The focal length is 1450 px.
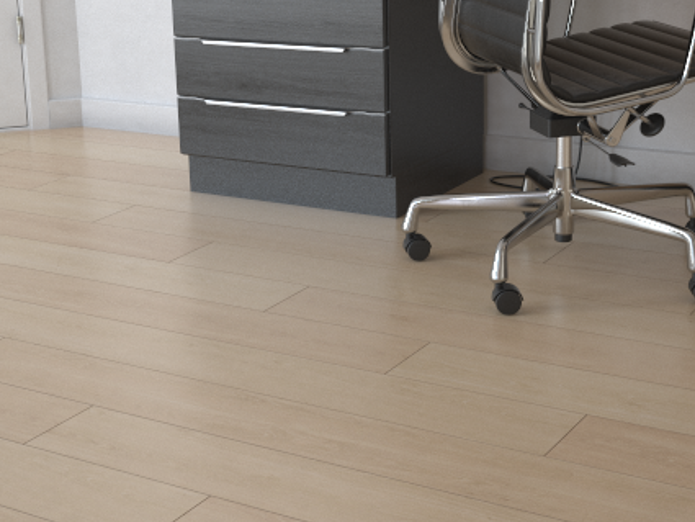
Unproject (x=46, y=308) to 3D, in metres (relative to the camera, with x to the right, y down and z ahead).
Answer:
(-0.63, 0.10, 2.99)

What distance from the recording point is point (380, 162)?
11.5ft

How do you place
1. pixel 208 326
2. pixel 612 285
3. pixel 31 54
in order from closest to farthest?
1. pixel 208 326
2. pixel 612 285
3. pixel 31 54

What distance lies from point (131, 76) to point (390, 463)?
258 centimetres

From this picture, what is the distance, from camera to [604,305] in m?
2.94

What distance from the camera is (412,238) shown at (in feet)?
10.6

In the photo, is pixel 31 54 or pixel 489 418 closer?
pixel 489 418

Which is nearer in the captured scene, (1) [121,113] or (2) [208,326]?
(2) [208,326]

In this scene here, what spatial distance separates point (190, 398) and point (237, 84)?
4.31 feet

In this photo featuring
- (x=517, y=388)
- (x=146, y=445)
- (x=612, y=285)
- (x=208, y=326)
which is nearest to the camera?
(x=146, y=445)

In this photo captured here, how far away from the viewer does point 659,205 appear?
3625mm

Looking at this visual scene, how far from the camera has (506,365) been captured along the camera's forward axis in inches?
104

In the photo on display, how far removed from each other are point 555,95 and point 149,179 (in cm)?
154

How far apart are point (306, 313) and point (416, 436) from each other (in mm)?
623

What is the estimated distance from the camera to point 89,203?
12.4 ft

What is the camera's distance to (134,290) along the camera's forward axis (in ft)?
10.1

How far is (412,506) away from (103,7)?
2.82 m

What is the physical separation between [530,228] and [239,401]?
0.79 m

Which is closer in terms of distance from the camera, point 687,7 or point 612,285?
point 612,285

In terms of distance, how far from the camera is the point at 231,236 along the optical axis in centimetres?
346

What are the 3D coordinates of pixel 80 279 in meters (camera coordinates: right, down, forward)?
(-0.59, 0.04, 3.17)

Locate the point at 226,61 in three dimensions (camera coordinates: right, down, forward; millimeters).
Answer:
(-306, -505, 3640)

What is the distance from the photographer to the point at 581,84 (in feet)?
9.46
